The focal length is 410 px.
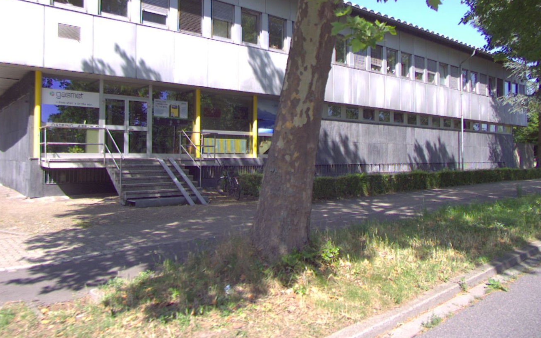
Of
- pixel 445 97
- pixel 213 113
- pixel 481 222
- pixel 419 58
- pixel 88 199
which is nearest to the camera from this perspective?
pixel 481 222

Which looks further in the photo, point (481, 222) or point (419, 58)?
point (419, 58)

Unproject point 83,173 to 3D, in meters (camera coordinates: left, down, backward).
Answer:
(6.25, 0.16, -13.41)

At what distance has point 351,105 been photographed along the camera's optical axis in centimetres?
2272

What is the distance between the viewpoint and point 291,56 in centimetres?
447

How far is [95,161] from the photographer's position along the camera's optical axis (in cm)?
1249

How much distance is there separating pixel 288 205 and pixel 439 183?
9264 mm

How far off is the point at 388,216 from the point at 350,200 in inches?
122

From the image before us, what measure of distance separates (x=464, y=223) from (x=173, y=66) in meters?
10.8

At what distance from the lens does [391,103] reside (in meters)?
24.2

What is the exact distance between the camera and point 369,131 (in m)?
23.7

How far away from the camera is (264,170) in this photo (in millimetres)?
18535

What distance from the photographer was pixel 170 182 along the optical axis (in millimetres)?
12641

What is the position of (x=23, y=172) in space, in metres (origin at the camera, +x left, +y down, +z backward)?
(8.19, 0.12, -13.07)

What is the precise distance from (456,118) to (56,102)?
2655 cm

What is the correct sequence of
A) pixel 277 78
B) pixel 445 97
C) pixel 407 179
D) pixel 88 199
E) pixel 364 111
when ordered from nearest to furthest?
pixel 88 199
pixel 407 179
pixel 277 78
pixel 364 111
pixel 445 97

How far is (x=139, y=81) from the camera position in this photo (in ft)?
48.5

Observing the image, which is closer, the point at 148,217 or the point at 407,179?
the point at 148,217

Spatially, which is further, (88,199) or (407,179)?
(407,179)

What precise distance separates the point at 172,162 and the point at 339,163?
35.5 feet

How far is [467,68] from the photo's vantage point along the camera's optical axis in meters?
30.5

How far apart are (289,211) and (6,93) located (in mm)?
13265

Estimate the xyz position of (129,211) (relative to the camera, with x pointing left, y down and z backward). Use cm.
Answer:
(351, 103, -1008)
